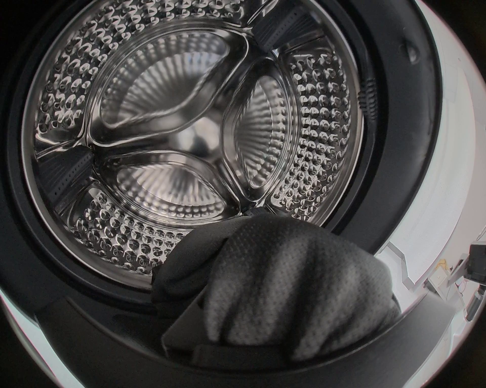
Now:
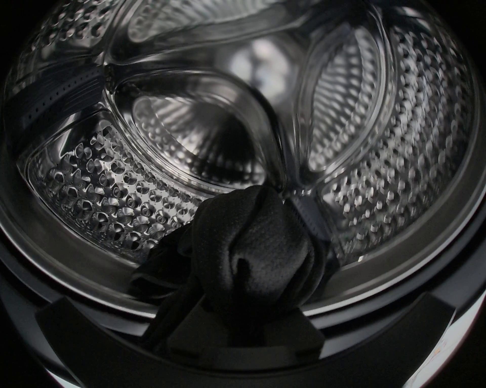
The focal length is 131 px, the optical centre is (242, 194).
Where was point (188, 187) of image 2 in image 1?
[170, 227]
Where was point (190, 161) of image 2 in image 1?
[165, 207]
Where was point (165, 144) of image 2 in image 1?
[143, 198]
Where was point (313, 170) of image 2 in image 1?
[256, 187]
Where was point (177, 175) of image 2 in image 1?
[158, 220]
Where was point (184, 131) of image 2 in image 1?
[156, 186]
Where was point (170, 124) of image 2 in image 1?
[145, 184]
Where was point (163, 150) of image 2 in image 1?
[143, 203]
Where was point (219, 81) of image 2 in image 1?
[173, 152]
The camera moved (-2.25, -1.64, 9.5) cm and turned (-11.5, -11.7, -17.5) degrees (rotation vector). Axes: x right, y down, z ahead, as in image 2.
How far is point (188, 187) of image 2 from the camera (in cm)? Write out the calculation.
In image 1: (170, 227)
Lens distortion: too large to triangulate
Depth by eye: about 26.1 cm
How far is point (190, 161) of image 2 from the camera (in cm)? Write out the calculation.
In image 1: (165, 207)
Lens distortion: too large to triangulate
Depth by eye: about 24.6 cm
